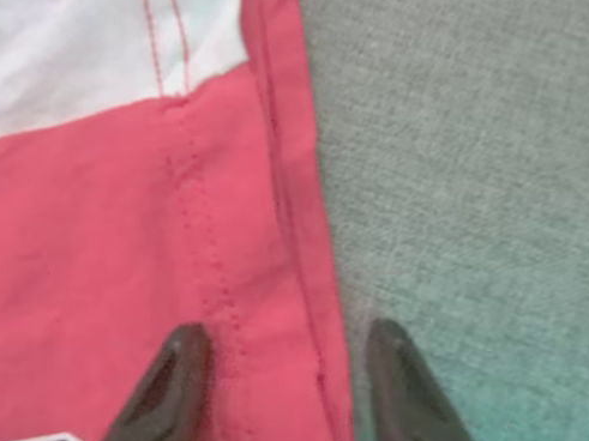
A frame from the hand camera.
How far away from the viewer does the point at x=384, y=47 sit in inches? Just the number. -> 5.0
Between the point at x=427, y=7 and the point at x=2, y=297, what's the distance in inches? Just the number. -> 4.1
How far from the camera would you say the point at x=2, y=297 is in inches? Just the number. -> 4.1
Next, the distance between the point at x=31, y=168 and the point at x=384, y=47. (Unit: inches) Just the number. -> 3.0
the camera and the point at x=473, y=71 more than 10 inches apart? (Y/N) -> N
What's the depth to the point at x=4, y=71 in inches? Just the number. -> 5.0
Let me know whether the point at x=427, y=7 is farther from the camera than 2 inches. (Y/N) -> Y
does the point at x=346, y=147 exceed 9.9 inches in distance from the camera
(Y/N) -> N
